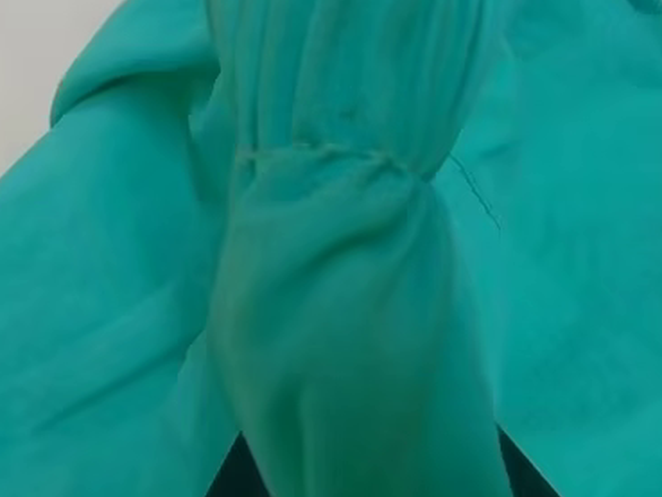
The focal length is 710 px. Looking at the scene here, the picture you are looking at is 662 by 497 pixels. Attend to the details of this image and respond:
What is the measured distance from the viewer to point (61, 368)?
5.19 inches

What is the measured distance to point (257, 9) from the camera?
6.9cm

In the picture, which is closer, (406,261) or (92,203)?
(406,261)

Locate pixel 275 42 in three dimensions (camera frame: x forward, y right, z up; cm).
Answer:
(6.8, -0.5, 1.9)

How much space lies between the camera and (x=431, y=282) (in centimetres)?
6.3

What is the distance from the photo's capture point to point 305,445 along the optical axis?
6.2cm

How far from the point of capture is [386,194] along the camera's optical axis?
0.06 meters

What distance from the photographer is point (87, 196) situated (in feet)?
0.46

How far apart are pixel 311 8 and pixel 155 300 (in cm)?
8.3

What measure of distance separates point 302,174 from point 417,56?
0.054 feet

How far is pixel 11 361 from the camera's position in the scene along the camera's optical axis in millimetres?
133

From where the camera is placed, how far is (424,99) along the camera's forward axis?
0.07 m

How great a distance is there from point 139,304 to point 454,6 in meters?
0.09

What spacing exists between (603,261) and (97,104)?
0.347ft

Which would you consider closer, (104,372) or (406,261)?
(406,261)

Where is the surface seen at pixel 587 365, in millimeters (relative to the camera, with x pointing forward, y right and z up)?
(121, 43, -20)

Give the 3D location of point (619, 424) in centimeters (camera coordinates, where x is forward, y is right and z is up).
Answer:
(11.6, 4.7, -2.9)

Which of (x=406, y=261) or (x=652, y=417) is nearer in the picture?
(x=406, y=261)

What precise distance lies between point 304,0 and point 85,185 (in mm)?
88

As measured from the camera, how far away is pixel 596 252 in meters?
0.13

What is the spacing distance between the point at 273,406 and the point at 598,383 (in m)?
0.08
